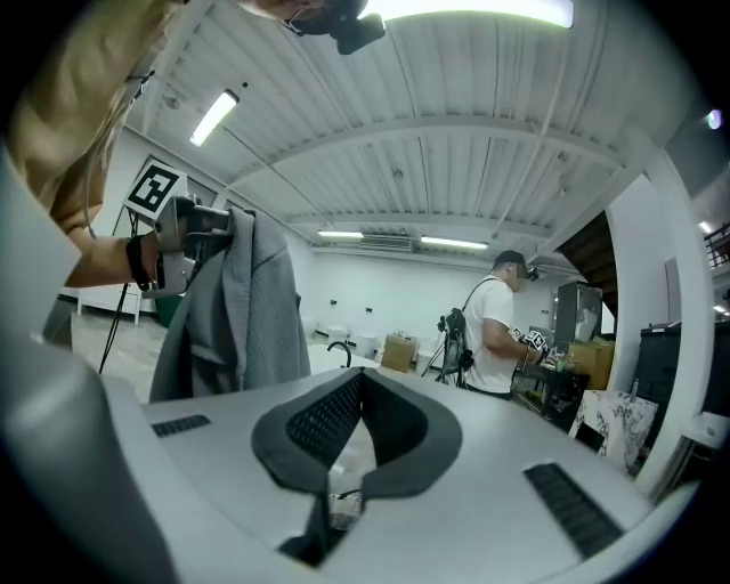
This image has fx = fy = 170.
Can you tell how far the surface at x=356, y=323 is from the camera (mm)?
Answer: 4474
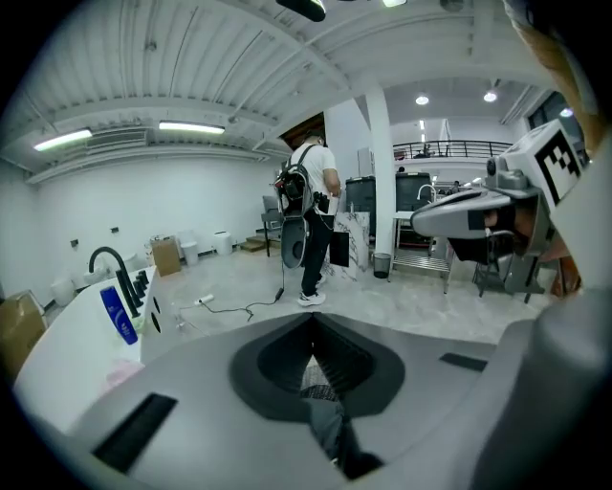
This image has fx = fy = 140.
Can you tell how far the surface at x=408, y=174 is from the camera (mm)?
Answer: 1574
